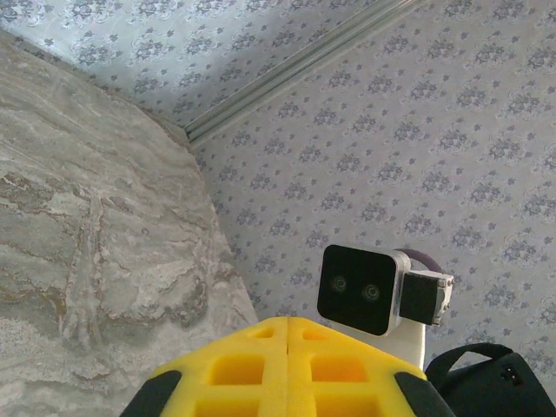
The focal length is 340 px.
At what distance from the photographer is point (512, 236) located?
1.833ft

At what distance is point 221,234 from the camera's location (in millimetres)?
719

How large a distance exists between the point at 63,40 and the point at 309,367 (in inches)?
23.00

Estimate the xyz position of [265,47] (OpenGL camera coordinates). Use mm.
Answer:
(-21, 316, -666)

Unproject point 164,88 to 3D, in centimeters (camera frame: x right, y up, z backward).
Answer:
(-21.4, 23.1, -65.0)

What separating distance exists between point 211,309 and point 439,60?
61.6 cm

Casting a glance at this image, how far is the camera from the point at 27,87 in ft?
1.385

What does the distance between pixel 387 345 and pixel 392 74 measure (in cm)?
63.3

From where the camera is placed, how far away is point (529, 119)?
1.887 feet

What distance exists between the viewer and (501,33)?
1.996ft

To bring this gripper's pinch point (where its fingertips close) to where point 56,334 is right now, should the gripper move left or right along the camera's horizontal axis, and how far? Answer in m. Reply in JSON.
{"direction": "left", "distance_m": 0.216}

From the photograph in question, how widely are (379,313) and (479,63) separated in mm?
650

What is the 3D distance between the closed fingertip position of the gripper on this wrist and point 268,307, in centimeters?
61.4

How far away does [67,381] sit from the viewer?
315 millimetres

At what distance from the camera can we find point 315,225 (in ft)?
2.216

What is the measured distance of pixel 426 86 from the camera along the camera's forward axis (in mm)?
641

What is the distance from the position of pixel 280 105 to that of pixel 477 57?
38.5cm

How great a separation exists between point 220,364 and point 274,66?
0.742m

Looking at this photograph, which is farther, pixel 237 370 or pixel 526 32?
pixel 526 32

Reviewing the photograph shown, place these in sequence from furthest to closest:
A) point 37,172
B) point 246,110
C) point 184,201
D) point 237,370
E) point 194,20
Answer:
1. point 246,110
2. point 184,201
3. point 194,20
4. point 37,172
5. point 237,370

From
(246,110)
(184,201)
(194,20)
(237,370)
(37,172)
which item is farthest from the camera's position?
(246,110)

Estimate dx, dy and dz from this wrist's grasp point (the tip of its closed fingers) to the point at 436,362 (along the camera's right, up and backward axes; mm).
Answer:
(86, -50, -91)

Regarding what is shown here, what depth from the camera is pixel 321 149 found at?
2.288 ft

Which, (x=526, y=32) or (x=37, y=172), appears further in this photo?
(x=526, y=32)

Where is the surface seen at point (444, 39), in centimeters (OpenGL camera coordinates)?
(31.9, 32.1, -64.1)

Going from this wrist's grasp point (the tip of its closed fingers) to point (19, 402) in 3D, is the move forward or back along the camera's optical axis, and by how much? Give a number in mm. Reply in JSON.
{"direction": "forward", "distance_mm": 186}

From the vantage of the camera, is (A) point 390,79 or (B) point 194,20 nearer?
(B) point 194,20
